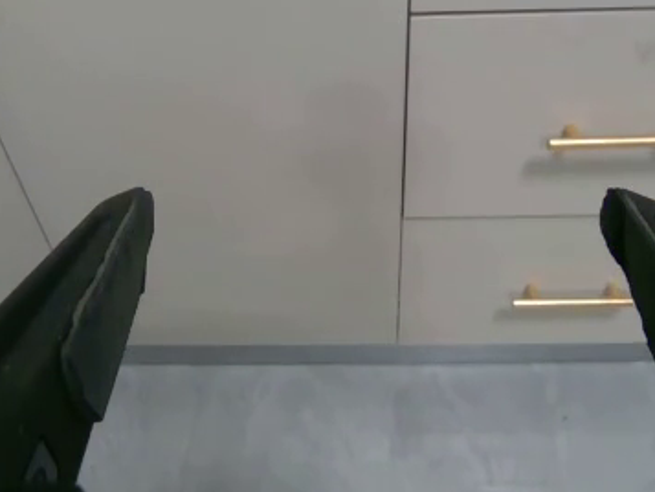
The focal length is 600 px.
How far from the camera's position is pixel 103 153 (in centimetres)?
57.1

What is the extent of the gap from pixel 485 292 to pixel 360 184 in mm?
203

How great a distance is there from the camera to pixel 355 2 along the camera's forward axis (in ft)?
1.499

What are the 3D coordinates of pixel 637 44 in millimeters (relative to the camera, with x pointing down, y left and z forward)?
(-162, -251, 472)

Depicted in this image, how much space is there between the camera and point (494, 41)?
473 millimetres

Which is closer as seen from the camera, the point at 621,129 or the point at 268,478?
the point at 621,129

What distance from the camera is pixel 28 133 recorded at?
563mm

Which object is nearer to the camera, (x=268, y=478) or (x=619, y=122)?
(x=619, y=122)

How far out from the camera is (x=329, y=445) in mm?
760

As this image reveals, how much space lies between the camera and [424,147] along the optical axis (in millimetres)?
541

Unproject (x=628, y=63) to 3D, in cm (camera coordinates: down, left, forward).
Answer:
(-15.1, -24.8, 48.3)

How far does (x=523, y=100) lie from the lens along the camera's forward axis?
50.6 centimetres

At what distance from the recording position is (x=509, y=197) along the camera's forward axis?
0.576 m

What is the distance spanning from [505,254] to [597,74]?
208mm

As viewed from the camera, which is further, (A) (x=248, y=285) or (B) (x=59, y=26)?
(A) (x=248, y=285)

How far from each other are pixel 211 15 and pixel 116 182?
0.208 metres

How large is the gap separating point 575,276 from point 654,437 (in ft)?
0.820

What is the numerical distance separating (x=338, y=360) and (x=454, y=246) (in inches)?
11.02

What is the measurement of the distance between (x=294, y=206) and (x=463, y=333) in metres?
0.266

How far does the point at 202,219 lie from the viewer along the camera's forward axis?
61.7 cm

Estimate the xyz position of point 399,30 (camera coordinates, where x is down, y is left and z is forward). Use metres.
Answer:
(-0.172, -0.058, 0.470)
